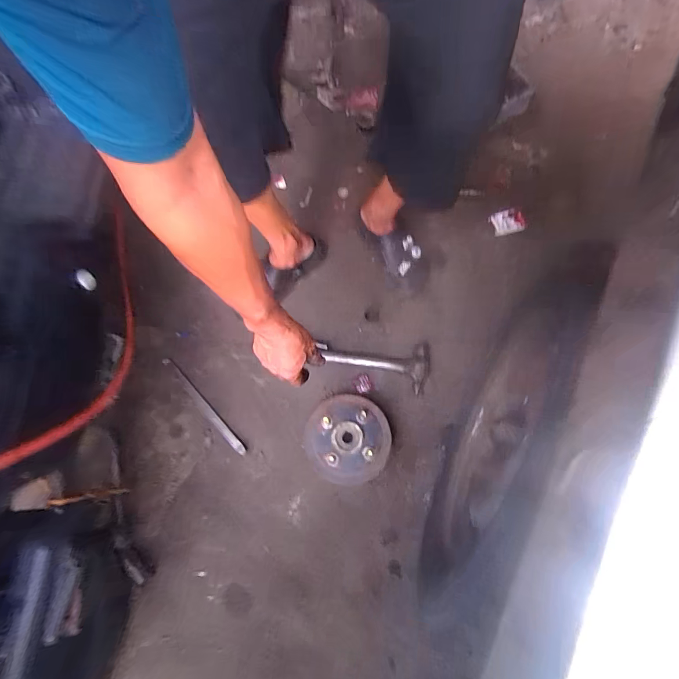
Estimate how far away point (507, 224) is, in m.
0.88
